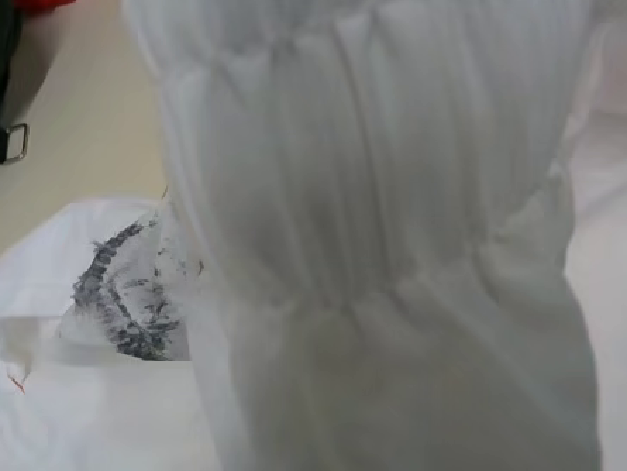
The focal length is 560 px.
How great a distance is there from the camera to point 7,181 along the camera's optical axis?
37.7 centimetres

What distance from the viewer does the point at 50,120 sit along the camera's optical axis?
15.69 inches

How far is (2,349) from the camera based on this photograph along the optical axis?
242mm

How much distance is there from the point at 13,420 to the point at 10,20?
0.924 feet

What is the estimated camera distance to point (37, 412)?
0.764 feet

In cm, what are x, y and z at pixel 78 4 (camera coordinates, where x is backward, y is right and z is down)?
(-47.8, -19.7, -19.3)

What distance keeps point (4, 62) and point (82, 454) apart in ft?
0.930

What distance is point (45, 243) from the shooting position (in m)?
0.253

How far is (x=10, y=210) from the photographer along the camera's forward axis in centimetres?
35.8

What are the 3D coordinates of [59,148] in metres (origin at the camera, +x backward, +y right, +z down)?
(-0.376, -0.169, -0.057)

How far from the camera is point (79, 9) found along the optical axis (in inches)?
18.62

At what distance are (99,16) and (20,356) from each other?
31.8cm

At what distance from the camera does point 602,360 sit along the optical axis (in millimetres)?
194

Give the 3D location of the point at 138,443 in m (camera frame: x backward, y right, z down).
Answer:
(-0.230, -0.074, 0.088)

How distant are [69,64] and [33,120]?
56 millimetres

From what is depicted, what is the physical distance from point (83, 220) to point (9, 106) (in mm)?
229

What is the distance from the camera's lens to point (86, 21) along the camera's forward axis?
18.01 inches
